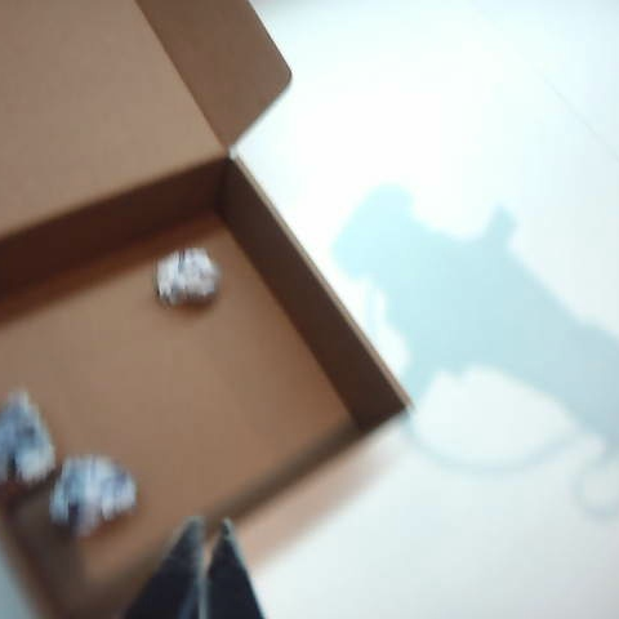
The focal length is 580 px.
Operator check: the cardboard box at pixel (x=39, y=145) left or right of TCP?
Options: left | right
Answer: left
If the hand keeps moving straight where it points, how far until the fingertips are level with the cardboard box at pixel (x=39, y=145)?
Options: 0.99 m | 0.50 m | 0.25 m | 0.13 m
Answer: 0.25 m
